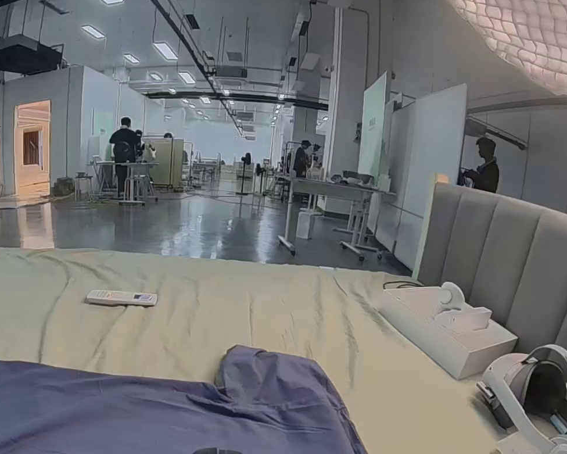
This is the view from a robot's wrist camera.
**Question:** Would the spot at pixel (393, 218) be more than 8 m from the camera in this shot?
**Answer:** nope

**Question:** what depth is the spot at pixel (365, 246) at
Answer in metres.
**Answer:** About 4.0 m.

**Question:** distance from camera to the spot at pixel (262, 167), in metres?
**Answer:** Roughly 6.8 m from the viewpoint.

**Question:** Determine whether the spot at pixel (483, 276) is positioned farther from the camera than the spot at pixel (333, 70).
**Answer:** nope

